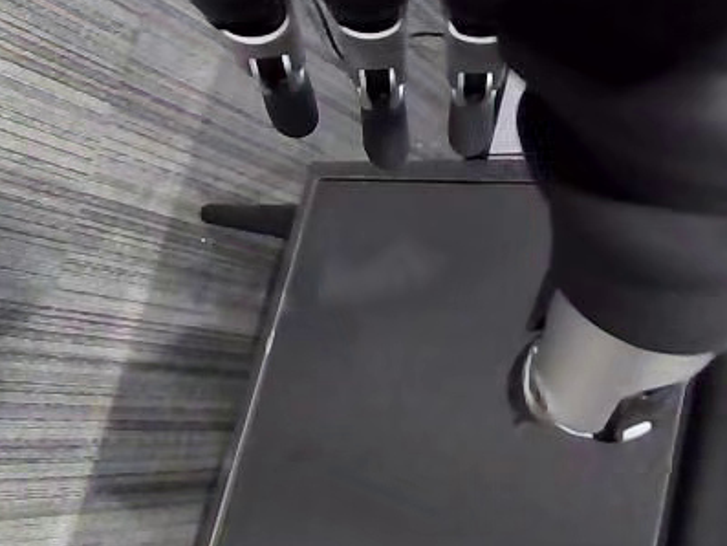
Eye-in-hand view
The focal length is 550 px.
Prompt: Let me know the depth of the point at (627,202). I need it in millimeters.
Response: 63 mm

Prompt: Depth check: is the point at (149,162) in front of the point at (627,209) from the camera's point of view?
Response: no

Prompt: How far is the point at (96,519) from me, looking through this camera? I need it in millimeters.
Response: 576 mm

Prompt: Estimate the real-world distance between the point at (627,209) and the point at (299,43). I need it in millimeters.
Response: 100 mm

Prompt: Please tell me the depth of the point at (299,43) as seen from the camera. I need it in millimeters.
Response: 137 mm

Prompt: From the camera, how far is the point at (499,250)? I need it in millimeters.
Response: 324 mm

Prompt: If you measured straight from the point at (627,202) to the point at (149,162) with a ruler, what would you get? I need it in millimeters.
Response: 553 mm

